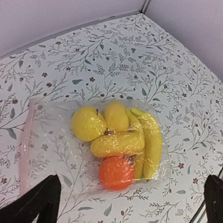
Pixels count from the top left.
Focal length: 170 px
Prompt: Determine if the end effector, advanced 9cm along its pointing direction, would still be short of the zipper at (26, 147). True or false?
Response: True.

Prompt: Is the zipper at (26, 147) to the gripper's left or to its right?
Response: Left.

